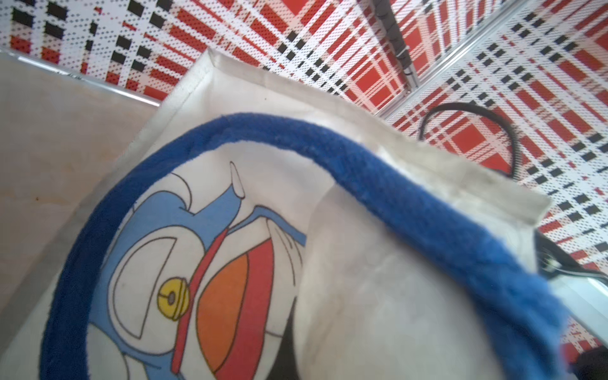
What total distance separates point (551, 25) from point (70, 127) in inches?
46.41

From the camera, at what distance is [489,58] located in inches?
27.93

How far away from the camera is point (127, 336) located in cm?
12.4

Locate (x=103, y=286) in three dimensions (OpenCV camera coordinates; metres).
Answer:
(-0.133, 0.061, 0.140)

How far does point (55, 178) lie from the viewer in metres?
0.278

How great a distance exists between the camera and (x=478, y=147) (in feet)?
2.318

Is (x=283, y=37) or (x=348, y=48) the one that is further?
(x=348, y=48)

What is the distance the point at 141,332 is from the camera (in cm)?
12.3

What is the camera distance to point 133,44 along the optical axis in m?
0.402

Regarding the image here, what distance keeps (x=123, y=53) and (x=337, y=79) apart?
52.8 cm

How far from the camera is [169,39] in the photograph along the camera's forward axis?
417mm

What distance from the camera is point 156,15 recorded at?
0.380 m

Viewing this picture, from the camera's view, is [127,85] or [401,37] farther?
[401,37]

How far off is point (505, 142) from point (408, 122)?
0.995 feet

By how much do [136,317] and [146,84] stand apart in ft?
1.679

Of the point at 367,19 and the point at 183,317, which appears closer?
the point at 183,317

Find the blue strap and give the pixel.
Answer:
[394,184]

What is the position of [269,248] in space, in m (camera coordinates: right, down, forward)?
(-0.020, 0.032, 0.117)
